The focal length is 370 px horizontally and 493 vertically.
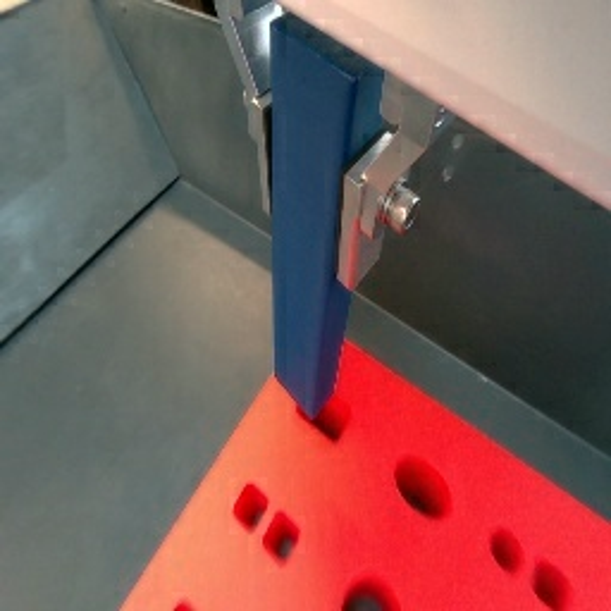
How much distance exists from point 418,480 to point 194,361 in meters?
0.210

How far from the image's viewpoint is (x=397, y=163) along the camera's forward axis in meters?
0.110

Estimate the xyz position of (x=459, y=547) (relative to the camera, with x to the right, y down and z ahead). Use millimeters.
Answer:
(95, 108, 219)

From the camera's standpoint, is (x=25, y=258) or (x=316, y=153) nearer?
(x=316, y=153)

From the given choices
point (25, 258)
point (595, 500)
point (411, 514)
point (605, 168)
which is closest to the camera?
point (605, 168)

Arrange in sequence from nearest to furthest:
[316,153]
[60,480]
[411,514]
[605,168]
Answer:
1. [605,168]
2. [316,153]
3. [411,514]
4. [60,480]

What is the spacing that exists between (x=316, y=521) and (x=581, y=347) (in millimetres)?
217

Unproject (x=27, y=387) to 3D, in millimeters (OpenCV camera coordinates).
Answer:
(-253, 58, 344)

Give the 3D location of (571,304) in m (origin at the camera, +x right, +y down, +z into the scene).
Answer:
(0.197, -0.001, 0.267)

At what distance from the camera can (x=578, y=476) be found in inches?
11.11

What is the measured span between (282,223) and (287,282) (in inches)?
0.93

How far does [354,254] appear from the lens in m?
0.130

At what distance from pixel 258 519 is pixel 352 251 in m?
0.187

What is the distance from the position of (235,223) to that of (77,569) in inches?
11.37

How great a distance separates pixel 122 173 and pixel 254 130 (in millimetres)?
376

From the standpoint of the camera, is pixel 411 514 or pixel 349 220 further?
pixel 411 514

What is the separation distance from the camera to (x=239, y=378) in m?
0.338

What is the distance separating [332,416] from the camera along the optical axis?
0.915ft

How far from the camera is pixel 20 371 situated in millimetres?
354

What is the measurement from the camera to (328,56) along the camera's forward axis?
103 mm

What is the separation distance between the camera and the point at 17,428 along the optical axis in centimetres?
32.4

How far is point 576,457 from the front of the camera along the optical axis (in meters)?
0.289

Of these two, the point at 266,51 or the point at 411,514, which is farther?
the point at 411,514
